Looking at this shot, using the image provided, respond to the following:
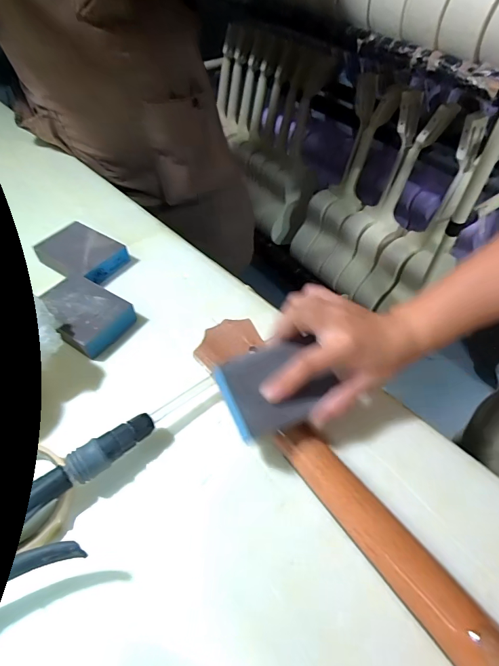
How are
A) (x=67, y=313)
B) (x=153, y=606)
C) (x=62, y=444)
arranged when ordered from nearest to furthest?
(x=153, y=606)
(x=62, y=444)
(x=67, y=313)

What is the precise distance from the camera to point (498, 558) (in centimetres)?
30.3

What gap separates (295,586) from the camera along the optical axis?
0.289 m

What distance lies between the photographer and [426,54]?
0.725 metres

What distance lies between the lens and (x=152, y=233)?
0.558m

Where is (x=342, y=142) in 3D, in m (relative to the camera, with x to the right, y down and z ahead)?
(0.389, -0.799, 1.649)

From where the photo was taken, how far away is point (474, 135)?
0.911 metres

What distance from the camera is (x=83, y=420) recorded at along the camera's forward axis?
1.243 feet

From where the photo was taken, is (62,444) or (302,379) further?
(62,444)

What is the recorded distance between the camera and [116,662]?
0.845 ft

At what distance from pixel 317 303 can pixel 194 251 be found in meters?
0.242

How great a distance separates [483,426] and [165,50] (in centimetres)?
71.5

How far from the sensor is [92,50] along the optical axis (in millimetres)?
571

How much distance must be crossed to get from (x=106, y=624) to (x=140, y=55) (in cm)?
71.8

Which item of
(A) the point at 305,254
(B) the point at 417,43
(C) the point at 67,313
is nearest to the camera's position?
(C) the point at 67,313

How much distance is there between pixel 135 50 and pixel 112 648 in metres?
0.729

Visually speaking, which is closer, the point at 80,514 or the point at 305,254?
the point at 80,514

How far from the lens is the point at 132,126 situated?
65.4 centimetres

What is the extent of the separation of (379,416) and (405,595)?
0.145 metres

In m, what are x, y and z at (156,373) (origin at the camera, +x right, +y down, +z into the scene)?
(-0.098, 0.043, 0.417)

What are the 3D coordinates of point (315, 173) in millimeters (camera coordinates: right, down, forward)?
(234, -566, 1390)

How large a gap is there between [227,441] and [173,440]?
4.9 centimetres
